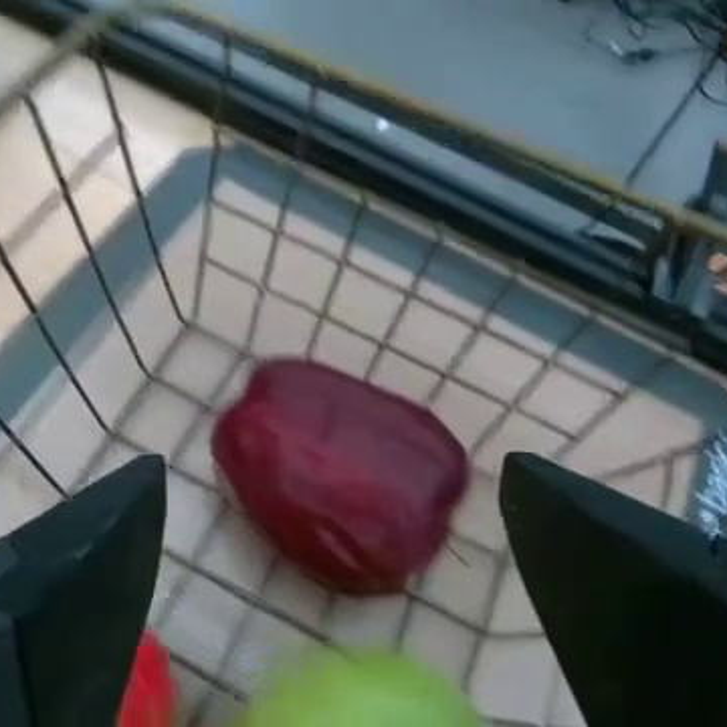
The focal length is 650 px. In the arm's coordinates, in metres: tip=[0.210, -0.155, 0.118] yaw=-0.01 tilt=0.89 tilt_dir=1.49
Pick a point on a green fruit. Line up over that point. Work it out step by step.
Green fruit: at (332, 695)
Going straight down, the gripper lands at: (266, 611)
Gap right in the image ≈ 0.012 m
Gap up in the image ≈ -0.029 m
Image right, in the arm's axes = (cos(yaw), sin(yaw)) = (cos(-0.01), sin(-0.01)) = (1.000, -0.010)
Image up, in the arm's axes = (-sin(yaw), cos(yaw)) = (0.010, 1.000)
Move = gap right × image right + gap up × image up = 0.012 × (1.000, -0.010) + (-0.029) × (0.010, 1.000) = (0.012, -0.029) m
Goal = tip + move = (0.210, -0.155) + (0.012, -0.029) = (0.222, -0.184) m
Distance to move = √(0.012² + (-0.029)²) = 0.031 m
Lined up before the move (within 0.02 m)? 0.031 ≥ 0.02, so no
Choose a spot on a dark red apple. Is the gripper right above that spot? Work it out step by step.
Dark red apple: at (340, 471)
Going straight down, the gripper lands at: (266, 611)
Gap right in the image ≈ 0.016 m
Gap up in the image ≈ 0.028 m
Image right, in the arm's axes = (cos(yaw), sin(yaw)) = (cos(-0.01), sin(-0.01)) = (1.000, -0.010)
Image up, in the arm's axes = (-sin(yaw), cos(yaw)) = (0.010, 1.000)
Move = gap right × image right + gap up × image up = 0.016 × (1.000, -0.010) + 0.028 × (0.010, 1.000) = (0.016, 0.028) m
Goal = tip + move = (0.210, -0.155) + (0.016, 0.028) = (0.226, -0.127) m
Distance to move = √(0.016² + 0.028²) = 0.032 m
Lined up (within 0.02 m)? 0.032 ≥ 0.02, so no
